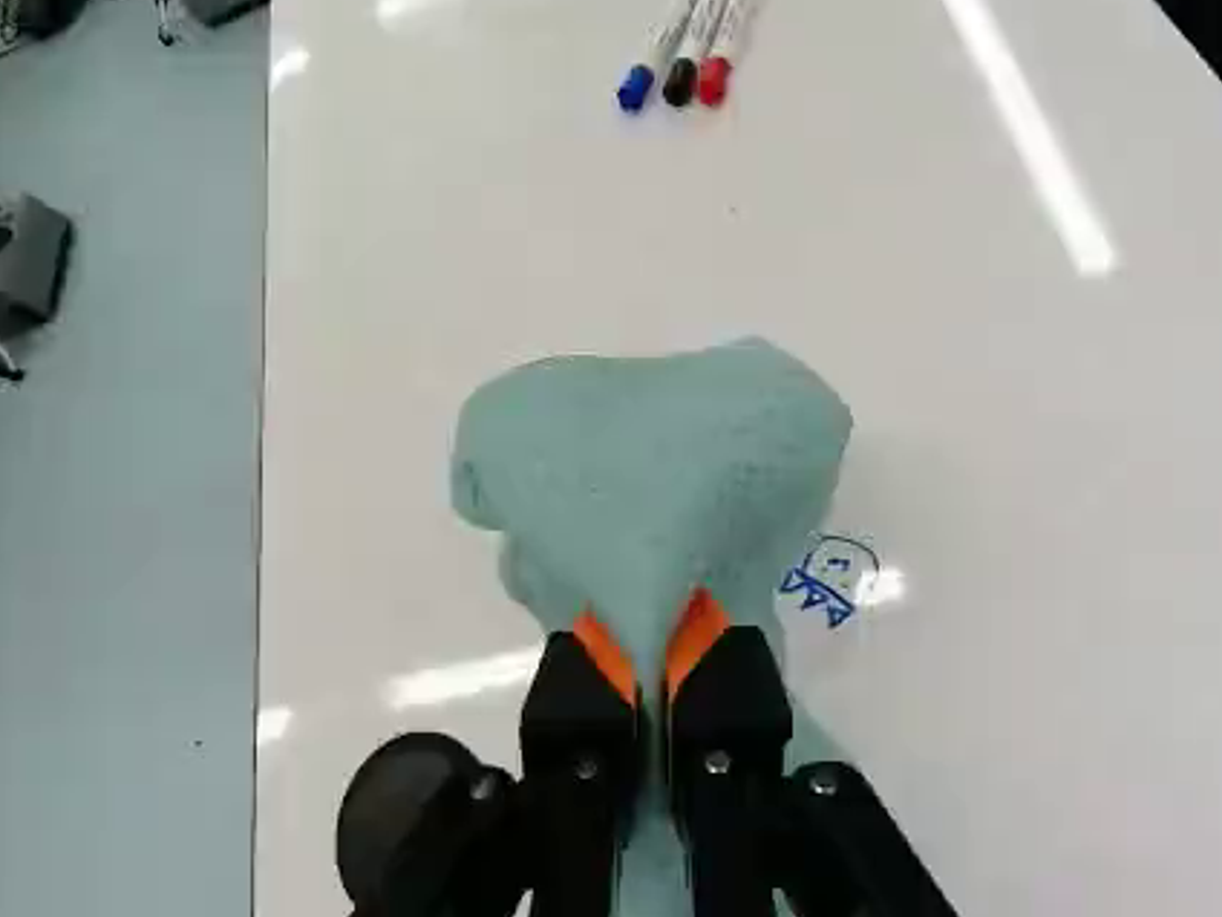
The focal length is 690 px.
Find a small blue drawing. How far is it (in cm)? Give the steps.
Pixel: (834, 575)
Opposite edges: (813, 606), (853, 539)
Apparent size = sqrt((853 - 813)^2 + (606 - 539)^2) = 78 px
Physical size: about 3.7 cm
Depth = focal length * physical size / apparent size = 690 * 3.7 / 78 = 32.7 cm
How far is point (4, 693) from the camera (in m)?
1.495
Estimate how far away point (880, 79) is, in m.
0.421
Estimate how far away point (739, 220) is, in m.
0.415
